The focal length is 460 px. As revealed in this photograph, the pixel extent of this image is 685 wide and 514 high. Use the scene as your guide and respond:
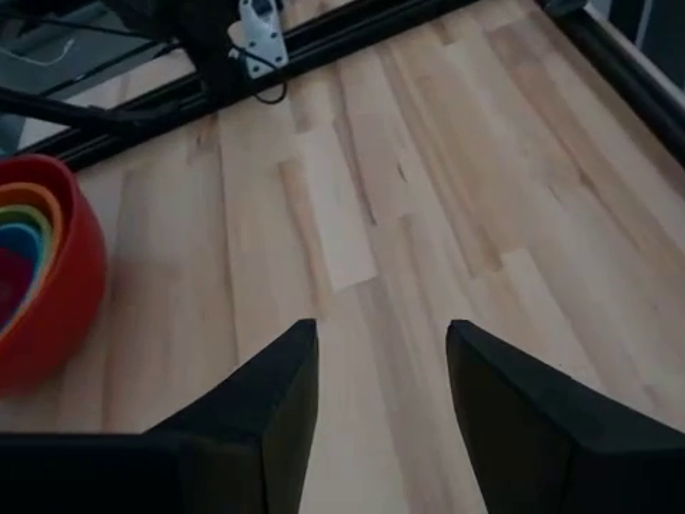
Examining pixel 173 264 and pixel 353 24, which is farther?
pixel 353 24

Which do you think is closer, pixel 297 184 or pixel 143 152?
pixel 297 184

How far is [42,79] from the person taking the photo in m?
2.553

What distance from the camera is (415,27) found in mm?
554

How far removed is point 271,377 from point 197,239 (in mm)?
433

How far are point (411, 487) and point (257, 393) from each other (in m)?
0.279

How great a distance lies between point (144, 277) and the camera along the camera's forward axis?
0.477 metres

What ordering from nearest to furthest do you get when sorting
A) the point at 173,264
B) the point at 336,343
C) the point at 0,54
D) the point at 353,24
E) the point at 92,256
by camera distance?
the point at 336,343 < the point at 92,256 < the point at 173,264 < the point at 353,24 < the point at 0,54

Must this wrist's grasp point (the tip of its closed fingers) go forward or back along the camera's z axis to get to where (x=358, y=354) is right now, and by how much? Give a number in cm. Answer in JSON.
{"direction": "forward", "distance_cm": 25.6}

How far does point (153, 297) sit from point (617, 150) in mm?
443

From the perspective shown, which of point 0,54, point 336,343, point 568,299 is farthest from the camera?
point 0,54

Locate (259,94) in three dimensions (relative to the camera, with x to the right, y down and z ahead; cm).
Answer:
(-10.5, -20.2, 58.0)

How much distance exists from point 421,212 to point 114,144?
0.424 m

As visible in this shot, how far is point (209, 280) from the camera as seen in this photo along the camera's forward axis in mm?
449

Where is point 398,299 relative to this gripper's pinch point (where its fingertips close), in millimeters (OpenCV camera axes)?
(37, 16, 271)

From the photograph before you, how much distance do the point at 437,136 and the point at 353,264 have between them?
0.158 m

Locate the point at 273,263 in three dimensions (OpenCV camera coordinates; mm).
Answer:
(-65, 6, 436)

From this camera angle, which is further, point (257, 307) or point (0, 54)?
point (0, 54)

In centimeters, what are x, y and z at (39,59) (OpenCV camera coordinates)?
(-179.2, -116.6, 269.0)

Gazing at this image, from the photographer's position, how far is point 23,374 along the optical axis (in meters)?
0.371

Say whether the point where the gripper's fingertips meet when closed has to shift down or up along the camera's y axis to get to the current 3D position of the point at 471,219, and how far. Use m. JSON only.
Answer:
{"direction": "up", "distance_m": 0.051}

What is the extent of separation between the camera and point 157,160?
1.881 feet

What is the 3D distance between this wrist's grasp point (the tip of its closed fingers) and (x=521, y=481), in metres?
0.045

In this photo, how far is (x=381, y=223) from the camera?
16.67 inches

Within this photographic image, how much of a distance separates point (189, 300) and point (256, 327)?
83mm

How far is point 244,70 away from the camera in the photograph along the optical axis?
56.7 centimetres

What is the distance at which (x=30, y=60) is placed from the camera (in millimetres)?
2697
